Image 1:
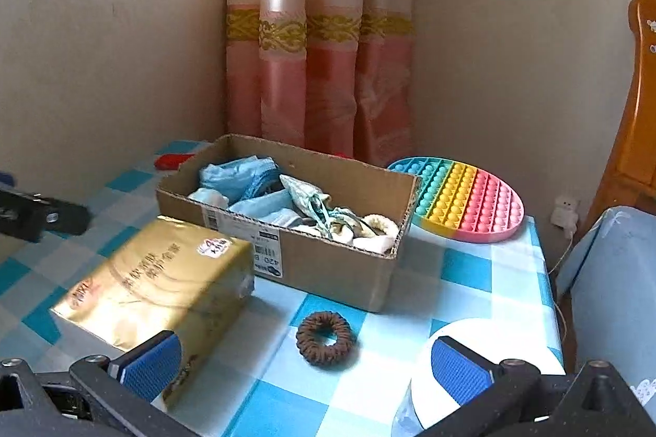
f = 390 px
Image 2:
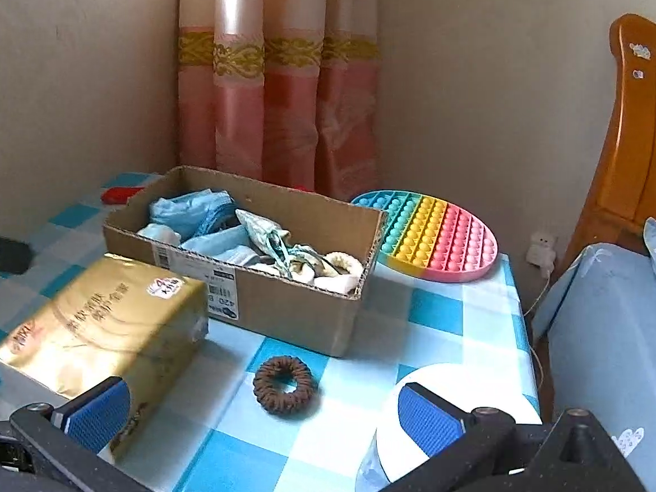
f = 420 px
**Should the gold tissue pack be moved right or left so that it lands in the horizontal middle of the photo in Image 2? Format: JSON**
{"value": "right"}

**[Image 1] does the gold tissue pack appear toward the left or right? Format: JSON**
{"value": "left"}

